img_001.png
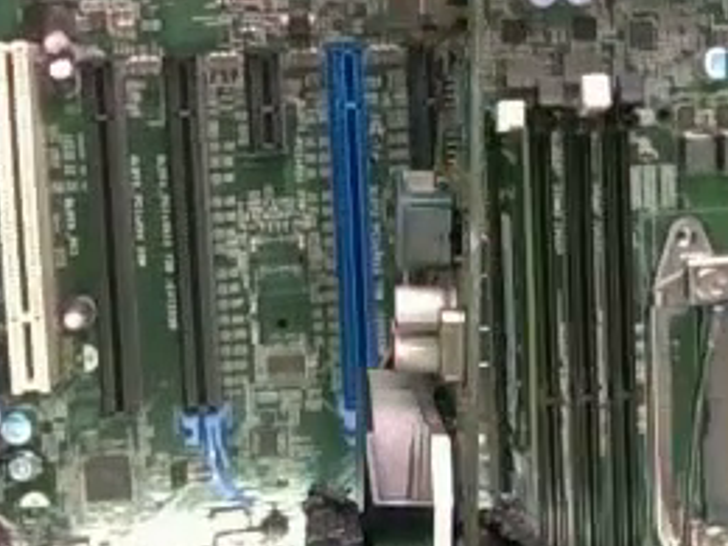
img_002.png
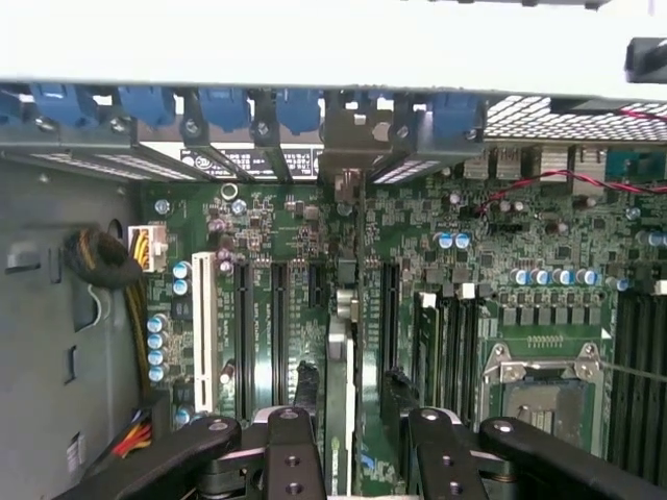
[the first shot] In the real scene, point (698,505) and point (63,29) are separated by 20.8 cm, point to point.
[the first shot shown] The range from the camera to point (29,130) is 26.5 cm.
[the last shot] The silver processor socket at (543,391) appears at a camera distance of 24.3 cm.
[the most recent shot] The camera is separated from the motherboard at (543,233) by 23.8 cm.
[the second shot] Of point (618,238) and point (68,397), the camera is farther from point (618,238).
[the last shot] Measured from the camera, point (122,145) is 11.6 cm away.
